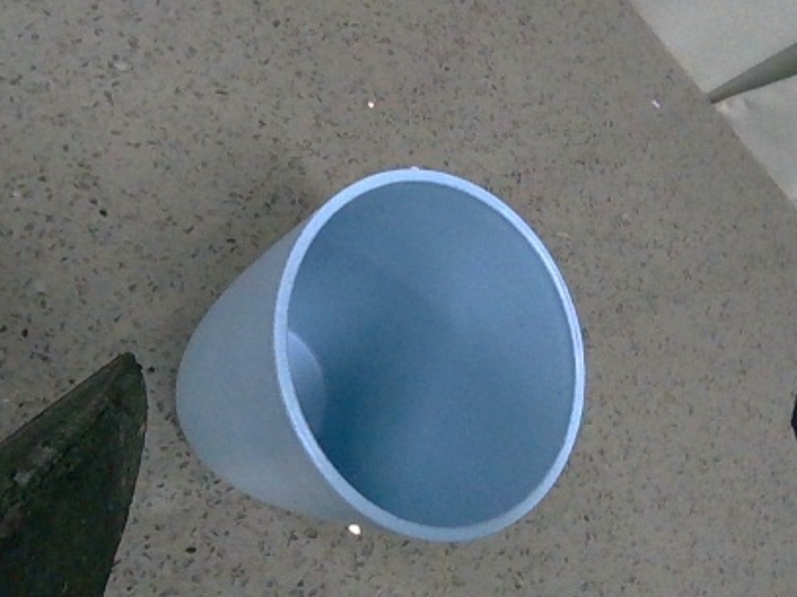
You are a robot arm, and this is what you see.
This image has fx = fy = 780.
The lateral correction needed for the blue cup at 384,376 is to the left.
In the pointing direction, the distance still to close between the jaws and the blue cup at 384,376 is 11 cm.
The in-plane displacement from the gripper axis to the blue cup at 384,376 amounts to 1 cm left and 8 cm down.
